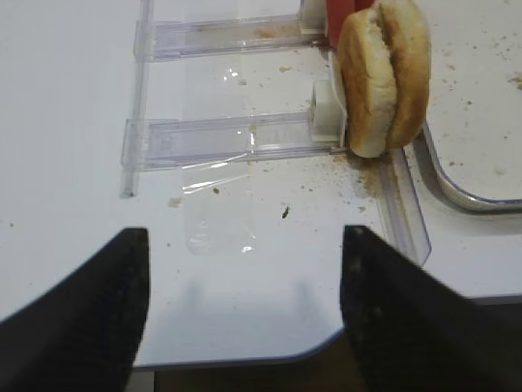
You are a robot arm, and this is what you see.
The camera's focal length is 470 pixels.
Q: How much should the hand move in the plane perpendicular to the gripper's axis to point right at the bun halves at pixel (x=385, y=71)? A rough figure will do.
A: 8cm to the right, 2cm up
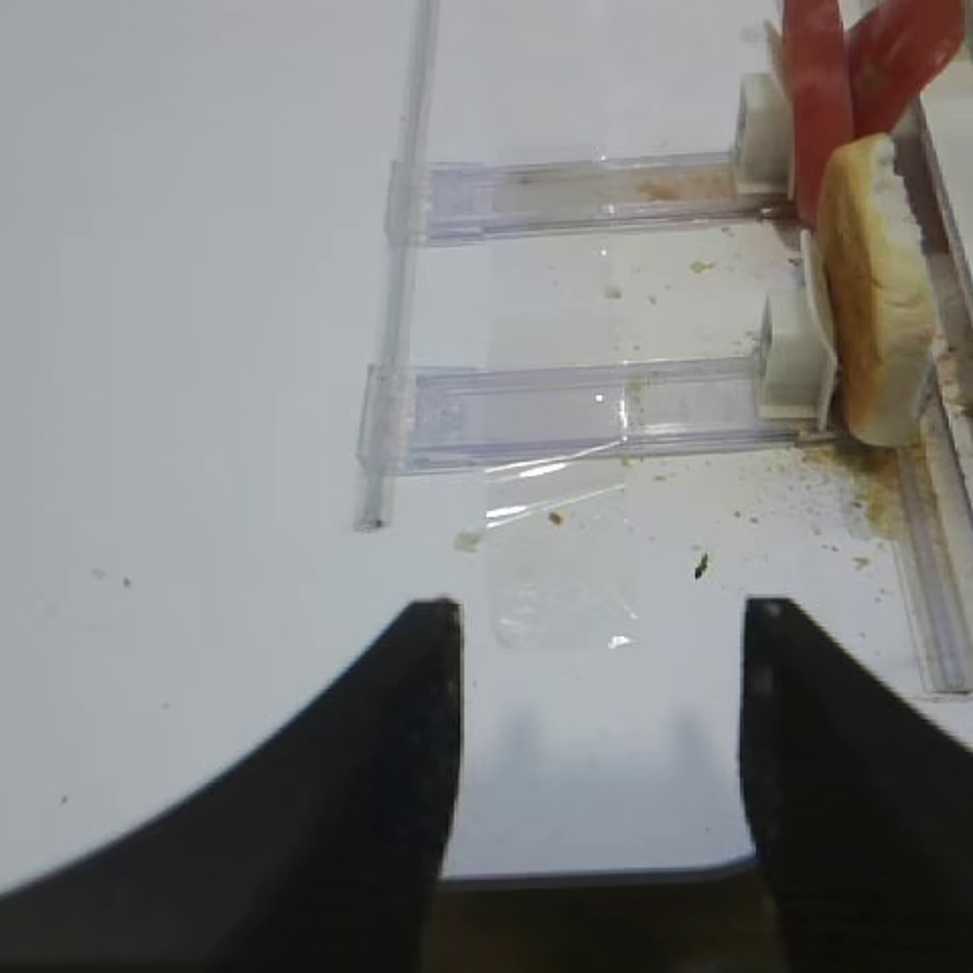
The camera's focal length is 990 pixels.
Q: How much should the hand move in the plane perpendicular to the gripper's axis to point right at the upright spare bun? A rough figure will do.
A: 7cm to the right, 2cm up
